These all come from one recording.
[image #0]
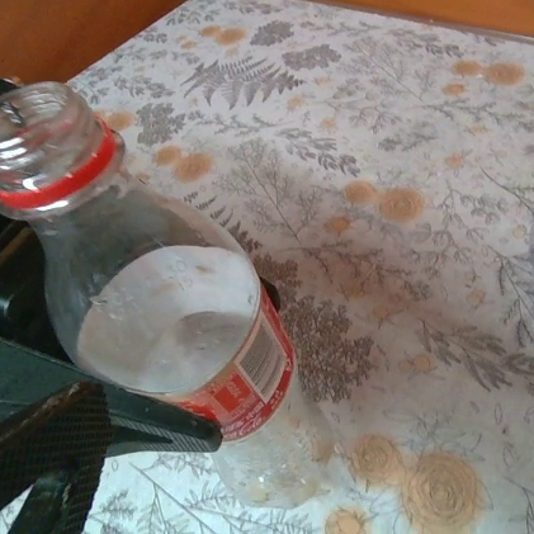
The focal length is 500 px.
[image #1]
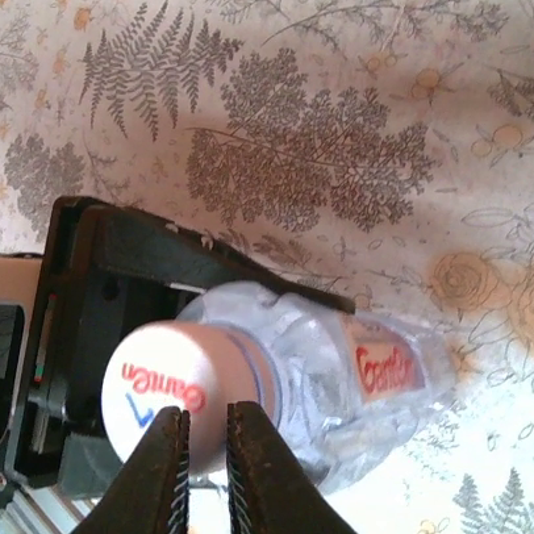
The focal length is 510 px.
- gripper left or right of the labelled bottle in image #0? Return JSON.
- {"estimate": "right"}
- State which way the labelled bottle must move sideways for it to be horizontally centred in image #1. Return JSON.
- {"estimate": "left"}
